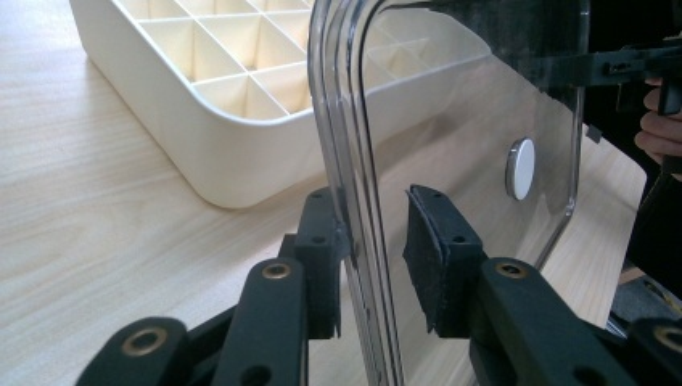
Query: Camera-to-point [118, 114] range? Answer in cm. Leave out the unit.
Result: 22.3
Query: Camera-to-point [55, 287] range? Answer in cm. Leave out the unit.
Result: 15.4
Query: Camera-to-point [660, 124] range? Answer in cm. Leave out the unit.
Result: 29.3
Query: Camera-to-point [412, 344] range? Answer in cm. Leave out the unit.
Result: 14.7
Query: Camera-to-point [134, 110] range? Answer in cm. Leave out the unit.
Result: 22.2
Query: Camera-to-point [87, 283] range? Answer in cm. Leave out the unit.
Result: 15.9
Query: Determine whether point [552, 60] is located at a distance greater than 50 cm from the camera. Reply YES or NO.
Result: NO.
